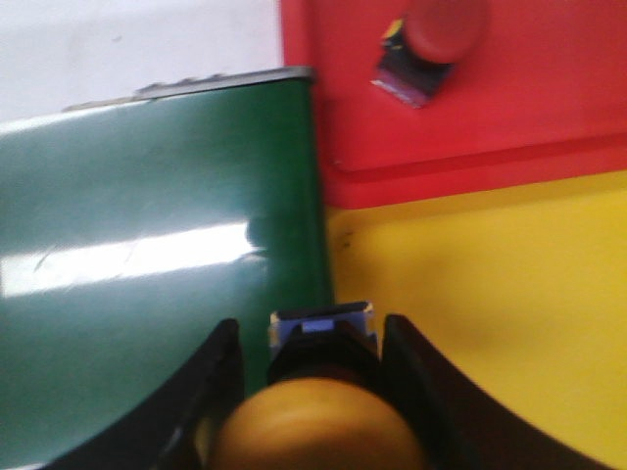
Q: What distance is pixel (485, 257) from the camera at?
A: 0.29 m
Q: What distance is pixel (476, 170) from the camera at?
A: 0.26 m
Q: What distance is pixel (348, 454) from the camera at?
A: 0.08 m
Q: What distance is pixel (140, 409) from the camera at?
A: 0.08 m
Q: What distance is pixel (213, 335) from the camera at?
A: 0.10 m
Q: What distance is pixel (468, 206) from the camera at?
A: 0.29 m
